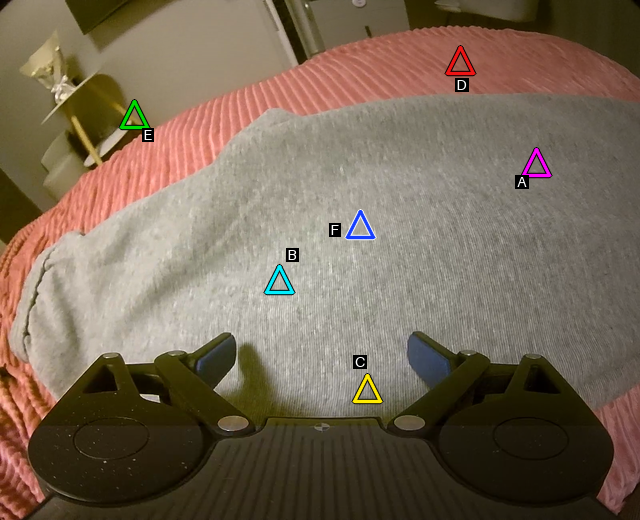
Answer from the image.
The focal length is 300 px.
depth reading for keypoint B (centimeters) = 19.3
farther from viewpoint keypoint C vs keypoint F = keypoint F
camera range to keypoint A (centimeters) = 18.5
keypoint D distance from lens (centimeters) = 28.2
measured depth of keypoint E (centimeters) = 143.7
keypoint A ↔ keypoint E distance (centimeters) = 203.6
